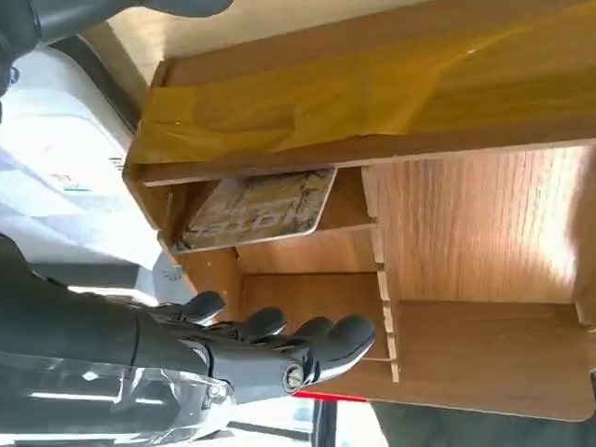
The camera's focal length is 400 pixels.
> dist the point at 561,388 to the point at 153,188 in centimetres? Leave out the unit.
22.5
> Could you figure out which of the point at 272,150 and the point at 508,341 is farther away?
point at 508,341
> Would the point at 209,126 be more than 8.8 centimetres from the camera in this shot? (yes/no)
yes
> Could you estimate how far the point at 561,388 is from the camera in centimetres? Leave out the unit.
21.4
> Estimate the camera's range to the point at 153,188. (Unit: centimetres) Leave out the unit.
17.4
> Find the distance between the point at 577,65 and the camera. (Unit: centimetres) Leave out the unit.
12.8
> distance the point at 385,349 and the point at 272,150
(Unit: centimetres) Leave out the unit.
13.5
